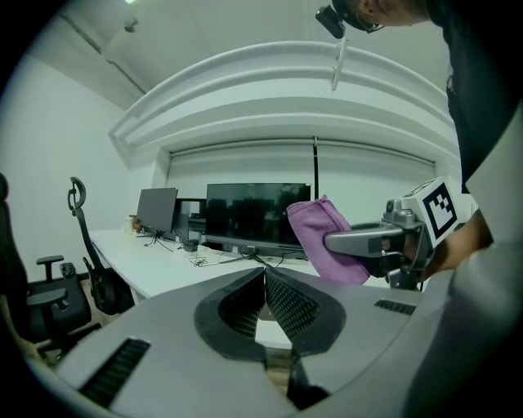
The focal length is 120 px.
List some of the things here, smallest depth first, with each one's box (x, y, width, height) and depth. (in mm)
- black computer monitor: [206, 183, 105, 65]; 660 mm
- black computer monitor: [137, 188, 40, 45]; 882 mm

